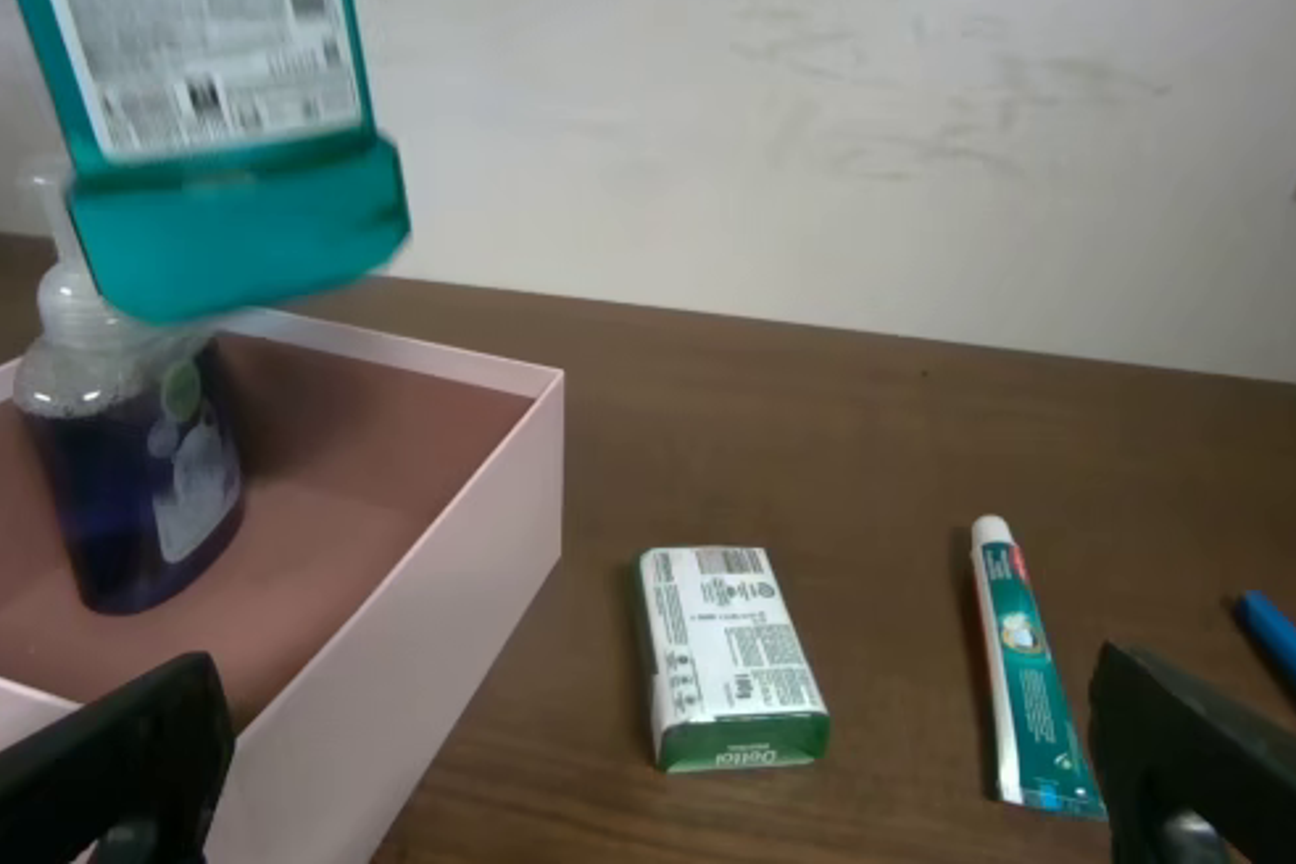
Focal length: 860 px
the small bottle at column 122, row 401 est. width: 7 cm
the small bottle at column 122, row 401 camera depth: 30 cm
